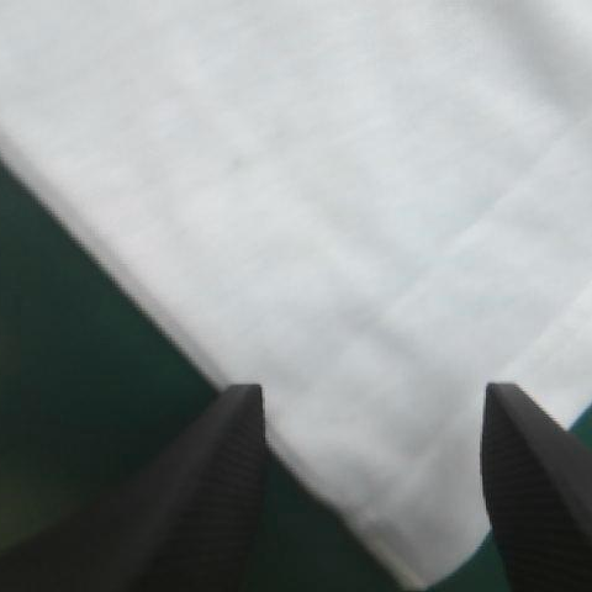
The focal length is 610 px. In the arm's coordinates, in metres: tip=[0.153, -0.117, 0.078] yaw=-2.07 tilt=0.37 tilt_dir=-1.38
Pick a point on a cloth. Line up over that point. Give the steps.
Cloth: at (380, 209)
Going straight down, the gripper lands at: (367, 411)
Offset right in the image ≈ 0.006 m
Offset up in the image ≈ 0.042 m
Image right, in the arm's axes = (cos(yaw), sin(yaw)) = (cos(-2.07), sin(-2.07)) = (-0.479, -0.878)
Image up, in the arm's axes = (-sin(yaw), cos(yaw)) = (0.878, -0.479)
Move = offset right · image right + offset up · image up = 0.006 · (-0.479, -0.878) + 0.042 · (0.878, -0.479) = (0.034, -0.025) m
Goal = tip + move = (0.153, -0.117) + (0.034, -0.025) = (0.187, -0.142) m
Distance to move = √(0.034² + (-0.025)²) = 0.042 m
Already lined up (within 0.02 m)? 0.042 ≥ 0.02, so no
